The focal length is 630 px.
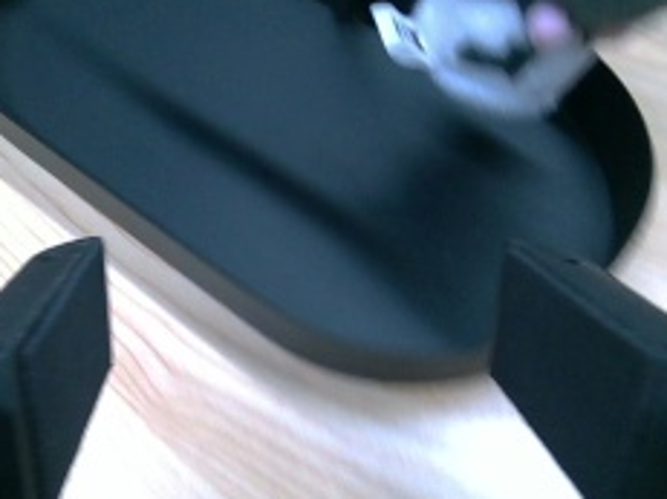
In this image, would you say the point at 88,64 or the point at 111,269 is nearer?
the point at 111,269

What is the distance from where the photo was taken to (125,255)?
0.740ft

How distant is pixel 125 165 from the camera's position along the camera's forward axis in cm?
24.4

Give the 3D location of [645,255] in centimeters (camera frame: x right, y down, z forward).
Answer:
(10.5, 0.2, 23.0)

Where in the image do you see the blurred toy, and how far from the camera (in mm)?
(506, 15), 174 mm

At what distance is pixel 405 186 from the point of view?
24.0 centimetres

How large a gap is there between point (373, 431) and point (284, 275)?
0.061 m

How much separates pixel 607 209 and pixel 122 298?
0.175 meters

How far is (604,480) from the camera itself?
82 millimetres

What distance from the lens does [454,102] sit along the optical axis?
0.261 metres

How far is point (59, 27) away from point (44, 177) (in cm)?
8.7

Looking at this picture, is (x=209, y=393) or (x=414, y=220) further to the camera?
(x=414, y=220)

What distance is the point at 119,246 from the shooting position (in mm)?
227

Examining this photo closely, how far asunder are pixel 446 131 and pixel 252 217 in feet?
0.275

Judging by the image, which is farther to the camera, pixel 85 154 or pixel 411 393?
pixel 85 154

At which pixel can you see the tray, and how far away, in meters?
(218, 102), 0.260 meters

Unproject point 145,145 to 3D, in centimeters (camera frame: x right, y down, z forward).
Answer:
(-7.7, -4.2, 24.9)

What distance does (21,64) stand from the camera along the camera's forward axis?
272 mm

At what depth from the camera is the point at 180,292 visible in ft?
0.716
